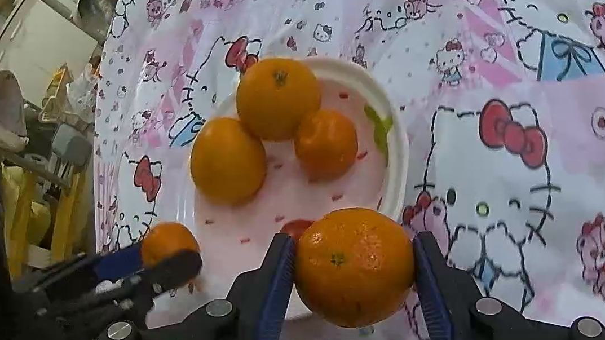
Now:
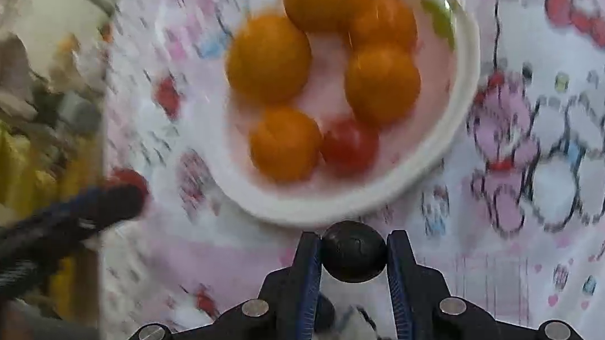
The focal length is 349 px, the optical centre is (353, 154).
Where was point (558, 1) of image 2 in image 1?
[493, 118]
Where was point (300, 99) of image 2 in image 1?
[256, 202]
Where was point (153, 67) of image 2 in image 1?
[132, 150]
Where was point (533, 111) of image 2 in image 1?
[452, 236]
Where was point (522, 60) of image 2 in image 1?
[448, 185]
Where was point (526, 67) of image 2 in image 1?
[451, 192]
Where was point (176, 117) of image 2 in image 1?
[155, 200]
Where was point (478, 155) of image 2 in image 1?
hidden
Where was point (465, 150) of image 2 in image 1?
hidden
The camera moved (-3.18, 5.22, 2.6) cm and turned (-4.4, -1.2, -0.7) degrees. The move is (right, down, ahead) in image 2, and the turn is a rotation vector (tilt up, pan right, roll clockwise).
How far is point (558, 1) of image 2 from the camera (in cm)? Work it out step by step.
Match in image 1: (493, 118)
Lens distortion: too large to triangulate
Estimated depth: about 16.3 cm
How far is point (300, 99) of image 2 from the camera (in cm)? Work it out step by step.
Match in image 1: (256, 202)
Lens distortion: small
With the camera's turn undone = (256, 202) rotated by (4.4, 1.2, 0.7) degrees = (264, 174)
Shift in y = 174 - 99 = 75 px
Pixels from centre = 174 - 154 = 20 px
Depth = (focal length * move down - pixels from centre * move ahead) / shift = (349 * 5.22 - 20 * 2.6) / 75 = (1821.78 - 52) / 75 = 1769.78 / 75 = 23.6 cm
